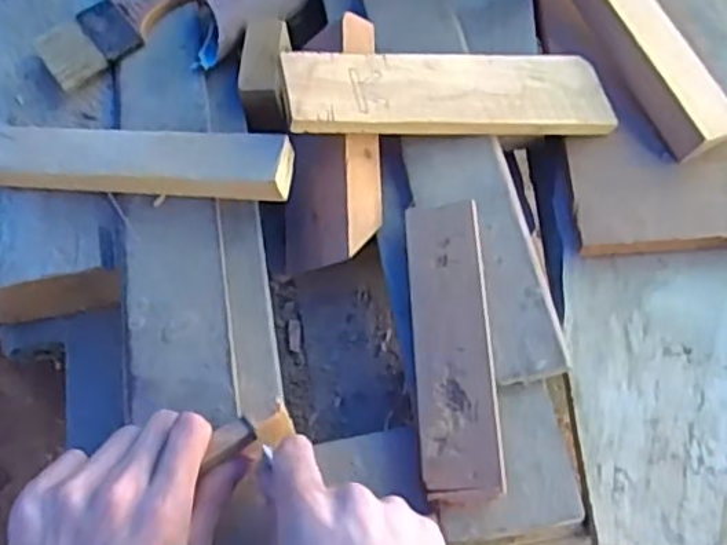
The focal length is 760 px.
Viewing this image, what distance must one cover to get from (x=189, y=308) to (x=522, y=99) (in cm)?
26.7

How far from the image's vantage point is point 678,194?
53.9 cm

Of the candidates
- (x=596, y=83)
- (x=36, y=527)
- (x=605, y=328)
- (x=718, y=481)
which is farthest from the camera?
(x=596, y=83)

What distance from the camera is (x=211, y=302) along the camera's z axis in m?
0.481

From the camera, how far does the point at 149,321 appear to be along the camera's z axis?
0.477 meters

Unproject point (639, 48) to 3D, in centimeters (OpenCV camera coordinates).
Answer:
(20.1, -16.3, 55.5)

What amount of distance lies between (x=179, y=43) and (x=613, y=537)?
1.507ft

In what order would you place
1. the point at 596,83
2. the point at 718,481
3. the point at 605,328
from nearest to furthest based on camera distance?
the point at 718,481
the point at 605,328
the point at 596,83

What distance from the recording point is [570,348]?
0.510 meters

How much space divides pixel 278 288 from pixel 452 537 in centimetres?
22.4

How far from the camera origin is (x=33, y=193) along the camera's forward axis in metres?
0.541

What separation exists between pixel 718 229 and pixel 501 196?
153 millimetres

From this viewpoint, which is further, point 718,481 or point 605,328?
point 605,328

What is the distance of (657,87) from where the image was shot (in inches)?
21.50

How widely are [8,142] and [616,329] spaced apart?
44.6cm

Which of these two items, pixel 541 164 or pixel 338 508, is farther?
pixel 541 164

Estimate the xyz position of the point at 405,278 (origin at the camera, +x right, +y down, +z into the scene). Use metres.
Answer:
(0.027, 0.004, 0.485)

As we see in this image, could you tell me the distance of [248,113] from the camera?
56.8 centimetres

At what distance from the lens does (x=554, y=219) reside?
0.560 metres

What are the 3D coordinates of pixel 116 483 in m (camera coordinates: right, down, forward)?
(-0.118, 0.101, 0.365)

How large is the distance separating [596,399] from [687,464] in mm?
65

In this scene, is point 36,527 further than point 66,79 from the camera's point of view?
No

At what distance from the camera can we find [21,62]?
0.596m
